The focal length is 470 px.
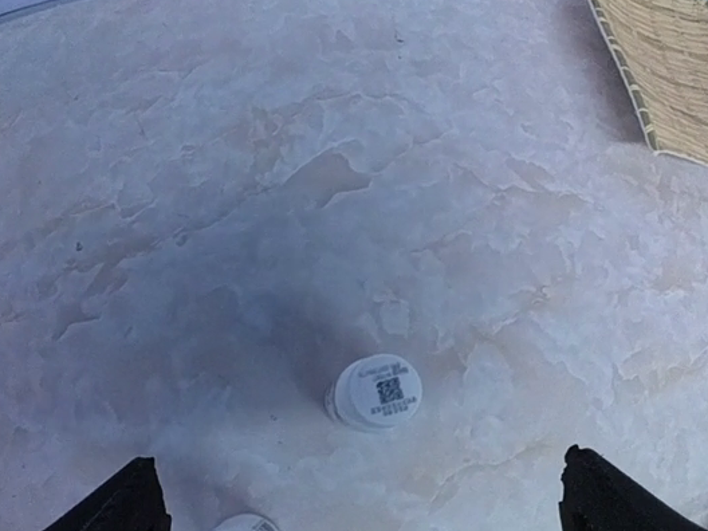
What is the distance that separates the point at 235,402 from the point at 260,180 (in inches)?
4.35

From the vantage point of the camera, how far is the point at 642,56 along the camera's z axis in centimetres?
28.1

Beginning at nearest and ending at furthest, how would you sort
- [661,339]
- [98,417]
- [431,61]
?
[98,417]
[661,339]
[431,61]

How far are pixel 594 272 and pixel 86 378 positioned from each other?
10.28 inches

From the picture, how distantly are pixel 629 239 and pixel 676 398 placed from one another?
0.307 feet

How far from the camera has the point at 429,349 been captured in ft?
0.694

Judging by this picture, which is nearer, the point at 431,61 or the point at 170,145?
the point at 170,145

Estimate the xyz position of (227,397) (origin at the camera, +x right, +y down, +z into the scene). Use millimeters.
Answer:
(-56, 58, 199)

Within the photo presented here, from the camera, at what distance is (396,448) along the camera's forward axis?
0.642 feet

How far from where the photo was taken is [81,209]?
8.88 inches

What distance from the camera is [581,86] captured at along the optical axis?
10.85 inches

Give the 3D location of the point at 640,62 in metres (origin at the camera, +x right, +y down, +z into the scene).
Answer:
(0.205, -0.144, 0.274)

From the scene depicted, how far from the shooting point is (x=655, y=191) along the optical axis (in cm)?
25.1

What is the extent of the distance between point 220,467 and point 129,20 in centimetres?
29.1

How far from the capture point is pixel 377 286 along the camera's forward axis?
0.221 metres

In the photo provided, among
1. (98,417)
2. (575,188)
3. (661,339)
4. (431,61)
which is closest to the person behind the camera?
(98,417)

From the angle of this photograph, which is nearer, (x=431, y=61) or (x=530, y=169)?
(x=530, y=169)

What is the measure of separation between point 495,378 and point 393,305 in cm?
5.9

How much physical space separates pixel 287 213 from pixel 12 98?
0.220 meters

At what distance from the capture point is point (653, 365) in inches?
8.39

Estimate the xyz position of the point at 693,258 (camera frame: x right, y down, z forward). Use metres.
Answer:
(0.207, -0.003, 0.237)

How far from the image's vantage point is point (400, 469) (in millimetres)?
192

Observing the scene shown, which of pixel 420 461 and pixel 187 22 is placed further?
pixel 187 22
